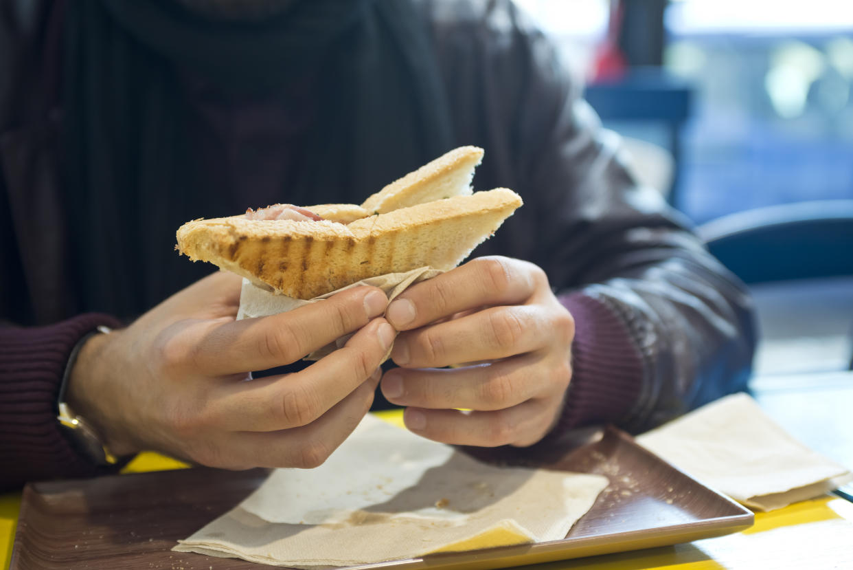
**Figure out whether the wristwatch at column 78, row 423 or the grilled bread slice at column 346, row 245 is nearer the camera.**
Pretty sure it's the grilled bread slice.

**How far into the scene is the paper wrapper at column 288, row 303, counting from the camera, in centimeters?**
The camera is 45.3 centimeters from the paper wrapper at column 288, row 303.

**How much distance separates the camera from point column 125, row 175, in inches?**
It's about 29.5 inches away.

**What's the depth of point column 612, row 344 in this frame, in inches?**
About 23.3 inches.

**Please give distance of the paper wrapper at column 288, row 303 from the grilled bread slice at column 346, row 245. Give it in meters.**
Best guess: 0.042 meters.

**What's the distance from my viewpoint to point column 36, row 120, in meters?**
It's about 0.723 meters away.

